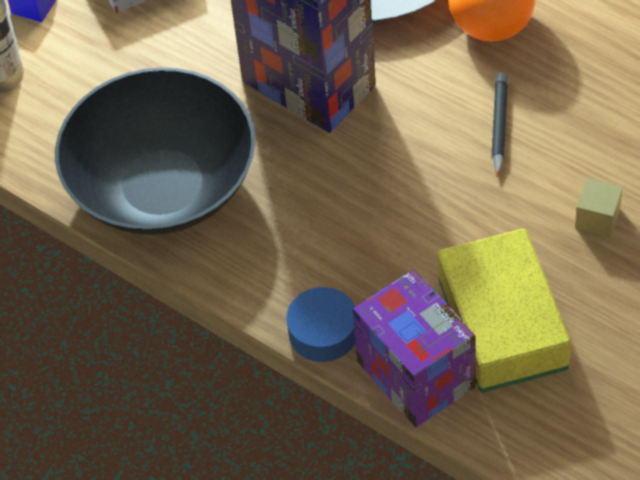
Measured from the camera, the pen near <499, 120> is 1.76 m away.
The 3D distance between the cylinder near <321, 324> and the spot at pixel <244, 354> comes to 0.88 m.
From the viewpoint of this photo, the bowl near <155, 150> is 1.77 m away.
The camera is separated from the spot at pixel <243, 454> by 2.45 m.
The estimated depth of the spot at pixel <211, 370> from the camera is 2.51 m.
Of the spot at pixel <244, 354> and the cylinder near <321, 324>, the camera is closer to the cylinder near <321, 324>.
